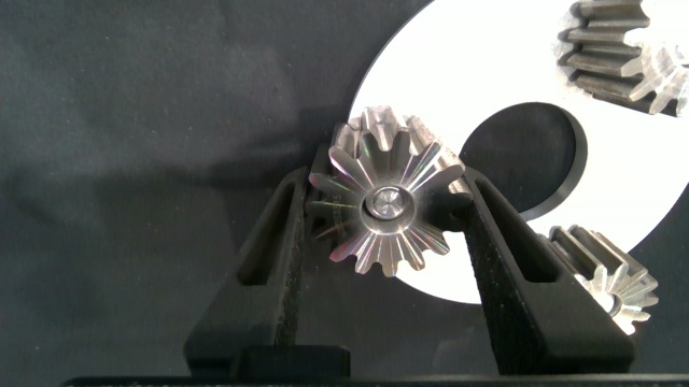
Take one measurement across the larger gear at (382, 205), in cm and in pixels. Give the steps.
True size ≈ 4.8 cm
Edges: (357, 258), (422, 123)
Size in pixels = √((422 − 357)² + (258 − 123)²) = 150 px
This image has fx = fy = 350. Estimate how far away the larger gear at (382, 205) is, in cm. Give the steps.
Distance from the camera = focal length × true size / size in pixels = 350 × 4.8 / 150 = 11.2 cm
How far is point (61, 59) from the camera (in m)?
0.118
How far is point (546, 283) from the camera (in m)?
0.080
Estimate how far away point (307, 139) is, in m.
0.132
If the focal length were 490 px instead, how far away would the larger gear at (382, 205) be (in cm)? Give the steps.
Distance from the camera = focal length × true size / size in pixels = 490 × 4.8 / 150 = 15.7 cm
